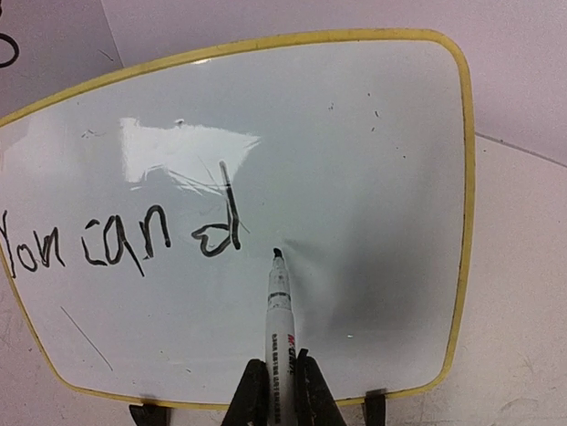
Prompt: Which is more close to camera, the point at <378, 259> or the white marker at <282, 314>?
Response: The white marker at <282, 314>.

